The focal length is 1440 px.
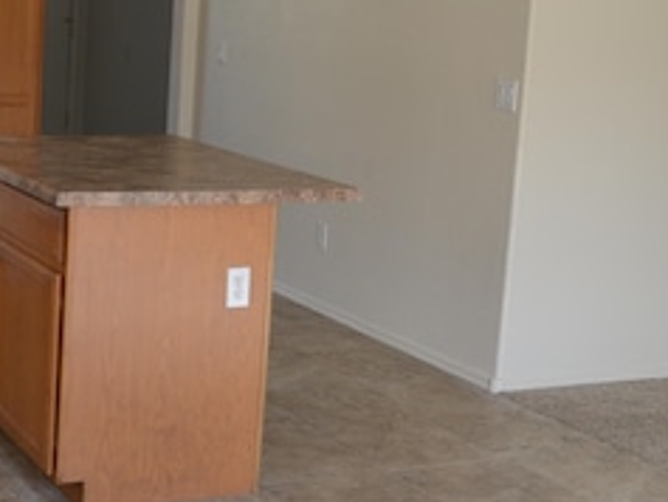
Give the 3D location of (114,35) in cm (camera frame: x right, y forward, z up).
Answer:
(-156, 1013, 154)

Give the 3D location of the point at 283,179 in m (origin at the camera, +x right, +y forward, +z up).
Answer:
(-0.14, 4.11, 0.20)

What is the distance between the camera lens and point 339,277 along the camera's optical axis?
20.7ft

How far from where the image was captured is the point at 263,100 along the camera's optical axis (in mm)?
6815

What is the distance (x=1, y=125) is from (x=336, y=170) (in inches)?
63.1

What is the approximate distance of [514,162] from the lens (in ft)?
17.3

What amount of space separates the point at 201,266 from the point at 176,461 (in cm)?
55

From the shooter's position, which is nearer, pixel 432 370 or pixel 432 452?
pixel 432 452

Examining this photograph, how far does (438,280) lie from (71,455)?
222 cm

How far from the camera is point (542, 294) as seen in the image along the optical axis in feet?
17.8

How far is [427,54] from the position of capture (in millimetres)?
5694

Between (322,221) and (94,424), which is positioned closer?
(94,424)

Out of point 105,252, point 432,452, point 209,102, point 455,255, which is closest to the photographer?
point 105,252

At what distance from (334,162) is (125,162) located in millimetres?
2102

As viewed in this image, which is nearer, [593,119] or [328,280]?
[593,119]

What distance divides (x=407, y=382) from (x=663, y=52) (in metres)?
1.55

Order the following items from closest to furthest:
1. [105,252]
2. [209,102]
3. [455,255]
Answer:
[105,252] → [455,255] → [209,102]

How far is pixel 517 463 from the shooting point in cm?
464

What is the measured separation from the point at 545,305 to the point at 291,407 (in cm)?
106

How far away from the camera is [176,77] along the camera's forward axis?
24.3 ft

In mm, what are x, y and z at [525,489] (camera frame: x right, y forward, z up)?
(557, 4412, -703)

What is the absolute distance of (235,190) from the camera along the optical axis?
3867 millimetres

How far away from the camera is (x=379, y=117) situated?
19.6ft
